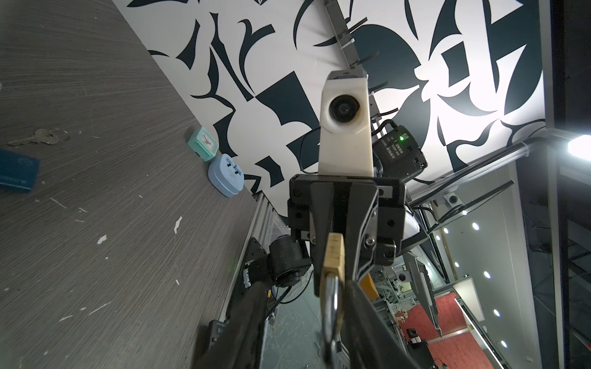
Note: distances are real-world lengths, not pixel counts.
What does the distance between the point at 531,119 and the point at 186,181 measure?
3.292 ft

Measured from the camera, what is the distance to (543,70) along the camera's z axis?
595mm

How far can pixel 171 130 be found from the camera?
0.452 metres

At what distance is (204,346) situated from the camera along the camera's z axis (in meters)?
0.310

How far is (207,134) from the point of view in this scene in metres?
0.526

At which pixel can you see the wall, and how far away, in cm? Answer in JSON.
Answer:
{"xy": [463, 95], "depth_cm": 61.9}

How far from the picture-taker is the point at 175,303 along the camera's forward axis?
0.300m

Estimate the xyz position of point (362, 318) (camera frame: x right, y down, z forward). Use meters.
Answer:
(0.020, 0.045, 0.070)

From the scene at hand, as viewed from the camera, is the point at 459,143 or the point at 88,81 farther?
the point at 459,143

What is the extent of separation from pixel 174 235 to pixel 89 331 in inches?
5.77

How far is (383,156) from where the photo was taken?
0.760ft

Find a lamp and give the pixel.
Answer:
[580,149]

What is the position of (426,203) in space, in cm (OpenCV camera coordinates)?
(42.9, 8.7, 71.8)

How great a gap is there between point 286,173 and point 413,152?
1.689 feet

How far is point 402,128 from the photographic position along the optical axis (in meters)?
0.230

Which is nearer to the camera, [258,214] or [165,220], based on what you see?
[165,220]

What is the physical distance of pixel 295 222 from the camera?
19.4cm

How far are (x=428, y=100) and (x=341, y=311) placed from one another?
0.698 metres

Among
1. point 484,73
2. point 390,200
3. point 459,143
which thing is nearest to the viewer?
point 390,200
